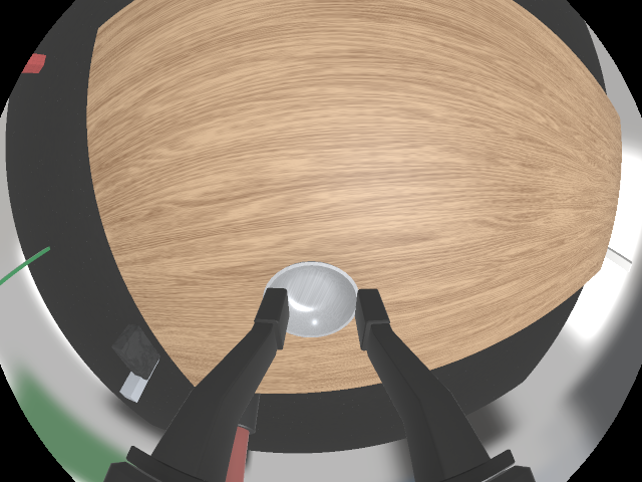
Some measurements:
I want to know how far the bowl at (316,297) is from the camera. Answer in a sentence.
That's 20.5 cm.
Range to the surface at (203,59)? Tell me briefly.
11.7 cm, roughly.
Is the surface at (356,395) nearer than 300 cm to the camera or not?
Yes
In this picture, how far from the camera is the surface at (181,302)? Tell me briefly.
Looks like 20.7 cm.
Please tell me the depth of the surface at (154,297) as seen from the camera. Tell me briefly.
About 20.4 cm from the camera.
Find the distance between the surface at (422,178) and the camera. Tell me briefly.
16.9 cm or so.
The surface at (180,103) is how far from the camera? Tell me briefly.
Around 13.1 cm.
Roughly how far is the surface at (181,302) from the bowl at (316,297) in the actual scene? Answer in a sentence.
They're about 16.1 cm apart.
